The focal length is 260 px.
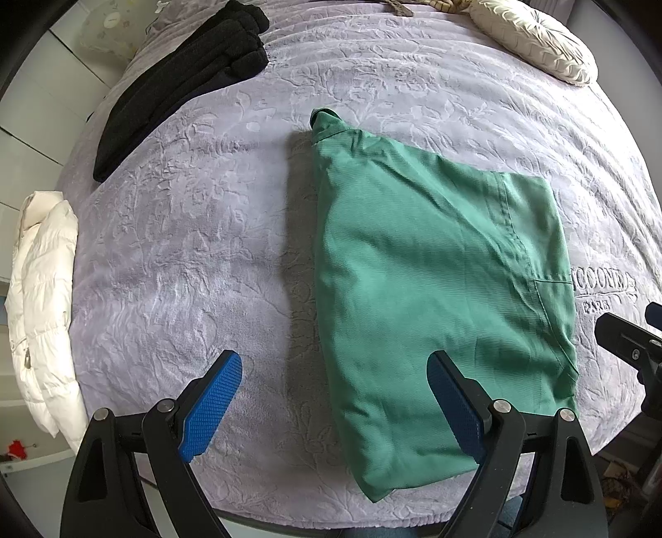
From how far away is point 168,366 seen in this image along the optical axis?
0.24m

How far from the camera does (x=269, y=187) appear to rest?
0.28 metres

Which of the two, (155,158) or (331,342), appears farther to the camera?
(155,158)

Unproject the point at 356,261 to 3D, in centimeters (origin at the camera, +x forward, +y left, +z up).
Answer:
(20.8, -2.0, 1.5)

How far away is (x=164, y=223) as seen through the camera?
279 mm

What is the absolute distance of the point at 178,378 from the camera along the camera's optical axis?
9.45 inches

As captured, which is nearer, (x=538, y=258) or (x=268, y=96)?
(x=538, y=258)

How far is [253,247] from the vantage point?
0.870 feet

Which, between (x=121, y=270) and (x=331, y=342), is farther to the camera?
(x=121, y=270)

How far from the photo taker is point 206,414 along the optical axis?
0.244ft

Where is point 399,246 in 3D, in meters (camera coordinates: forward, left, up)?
(0.206, -0.056, 0.027)

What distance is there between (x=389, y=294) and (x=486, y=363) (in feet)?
0.35

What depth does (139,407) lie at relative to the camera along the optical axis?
0.23 metres

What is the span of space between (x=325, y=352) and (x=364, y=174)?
0.528ft

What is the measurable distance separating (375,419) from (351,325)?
78mm

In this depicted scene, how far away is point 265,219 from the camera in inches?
10.63

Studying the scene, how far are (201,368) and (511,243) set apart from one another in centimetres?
34.1

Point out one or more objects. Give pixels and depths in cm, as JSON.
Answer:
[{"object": "folded green garment", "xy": [434, 290], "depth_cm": 19.8}, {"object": "lilac bed", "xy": [185, 248], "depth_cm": 27.1}]
